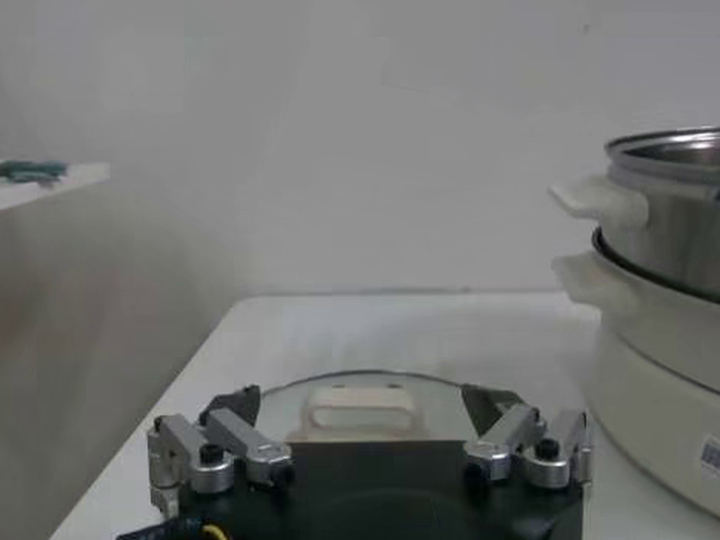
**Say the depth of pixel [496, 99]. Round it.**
approximately 0.62 meters

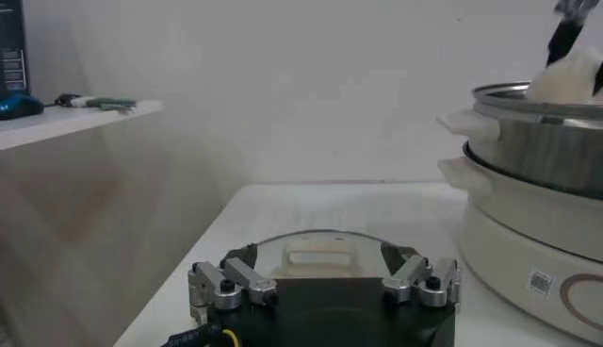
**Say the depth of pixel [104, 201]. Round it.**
approximately 0.78 meters

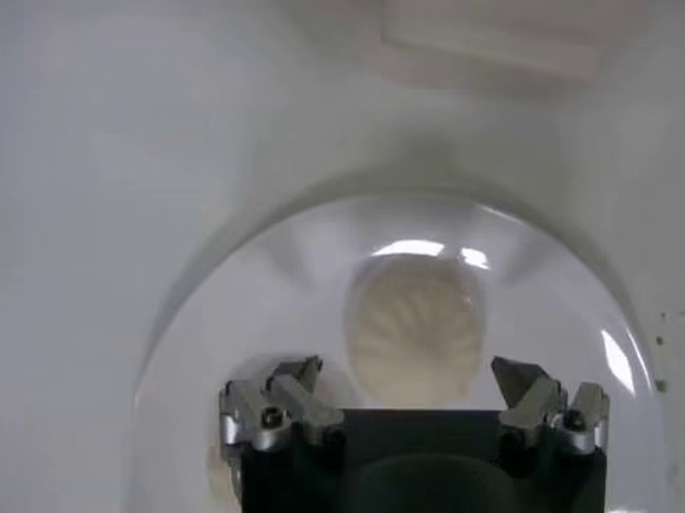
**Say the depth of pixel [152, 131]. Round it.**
approximately 0.27 meters

